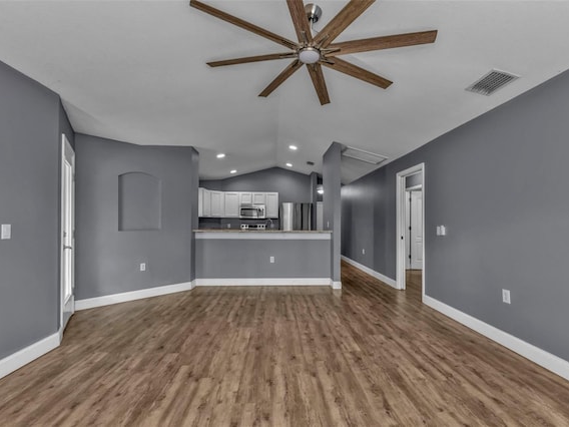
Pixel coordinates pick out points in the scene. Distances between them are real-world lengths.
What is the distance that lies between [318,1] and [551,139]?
85.5 inches

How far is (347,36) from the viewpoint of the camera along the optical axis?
7.55 feet

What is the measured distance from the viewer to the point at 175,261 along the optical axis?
15.8 ft

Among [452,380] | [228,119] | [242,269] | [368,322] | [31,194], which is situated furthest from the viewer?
[242,269]

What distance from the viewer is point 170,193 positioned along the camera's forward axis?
478 cm

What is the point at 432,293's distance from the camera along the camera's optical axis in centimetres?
397

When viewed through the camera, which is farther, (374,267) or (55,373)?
(374,267)

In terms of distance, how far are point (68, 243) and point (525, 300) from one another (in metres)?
5.05

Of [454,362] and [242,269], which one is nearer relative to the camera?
[454,362]

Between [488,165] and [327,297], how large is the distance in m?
2.82

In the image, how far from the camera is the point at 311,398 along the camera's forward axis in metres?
1.91

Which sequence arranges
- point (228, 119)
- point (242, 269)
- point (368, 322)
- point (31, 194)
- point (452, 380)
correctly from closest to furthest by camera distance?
point (452, 380) → point (31, 194) → point (368, 322) → point (228, 119) → point (242, 269)

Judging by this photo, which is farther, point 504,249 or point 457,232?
point 457,232

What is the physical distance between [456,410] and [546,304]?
1.31 m

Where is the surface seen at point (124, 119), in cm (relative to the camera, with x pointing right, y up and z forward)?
(-204, 120, 362)

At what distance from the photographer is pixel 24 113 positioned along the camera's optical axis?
2.48 metres

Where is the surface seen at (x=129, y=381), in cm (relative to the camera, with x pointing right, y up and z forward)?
(-116, -126, 213)

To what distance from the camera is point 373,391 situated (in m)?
1.99

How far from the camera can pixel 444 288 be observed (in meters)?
3.69

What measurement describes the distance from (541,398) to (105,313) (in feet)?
14.8

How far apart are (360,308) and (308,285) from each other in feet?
5.05

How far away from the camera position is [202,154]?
5.77 metres

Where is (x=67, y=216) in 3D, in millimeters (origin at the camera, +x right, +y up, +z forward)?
(-2805, -32, 3675)
